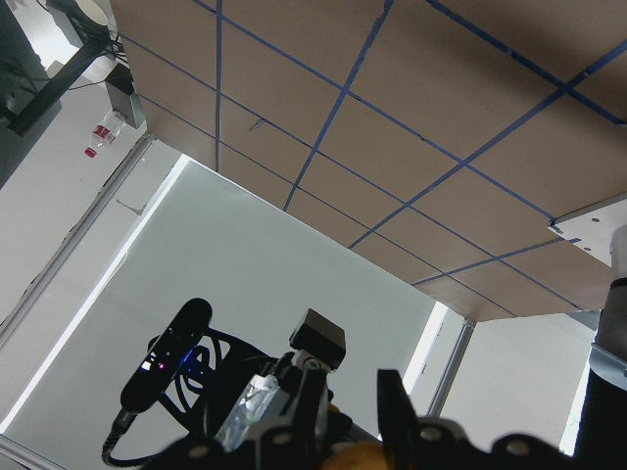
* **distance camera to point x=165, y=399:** 0.307 metres
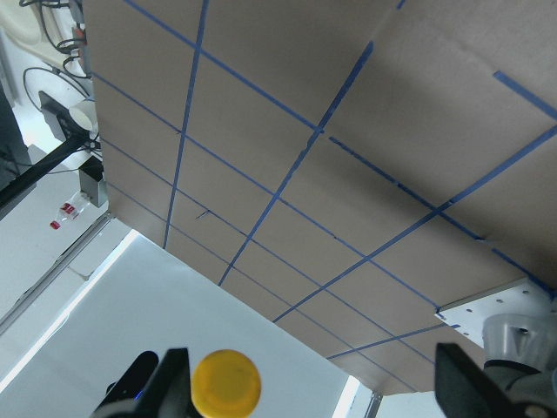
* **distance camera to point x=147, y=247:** 2.578 metres
